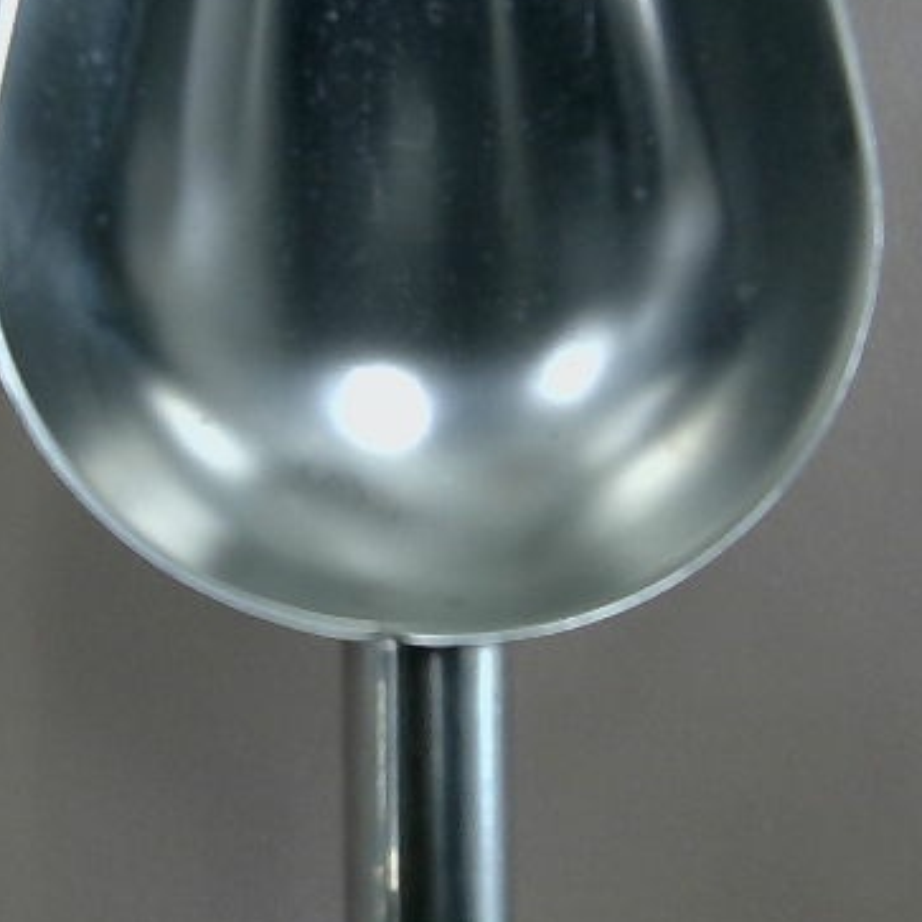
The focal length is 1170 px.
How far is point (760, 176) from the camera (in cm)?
14.5
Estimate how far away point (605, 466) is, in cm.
12.9
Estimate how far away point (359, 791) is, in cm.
11.6
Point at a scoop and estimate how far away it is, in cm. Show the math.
Location: (425, 186)
Edges: (6, 388), (844, 388)
Span in the image = 844 - 6 = 838 px
Physical span ≈ 9.2 cm
Depth = focal length * physical span / span in the image = 1170 * 9.2 / 838 = 12.8 cm
